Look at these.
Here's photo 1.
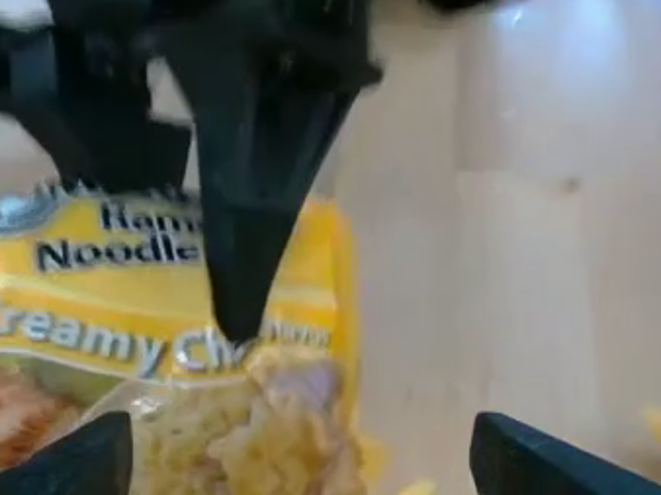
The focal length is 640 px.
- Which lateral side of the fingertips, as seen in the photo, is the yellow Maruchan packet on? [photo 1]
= left
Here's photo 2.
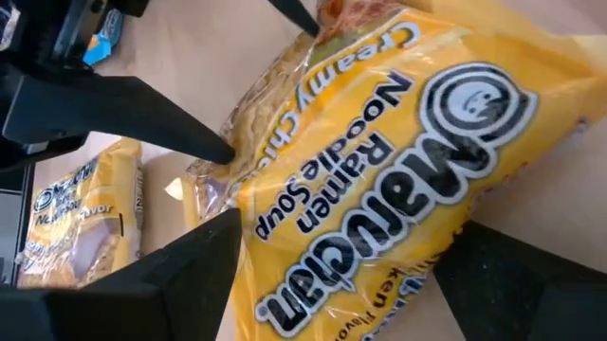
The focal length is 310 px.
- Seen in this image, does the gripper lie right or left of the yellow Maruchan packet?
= left
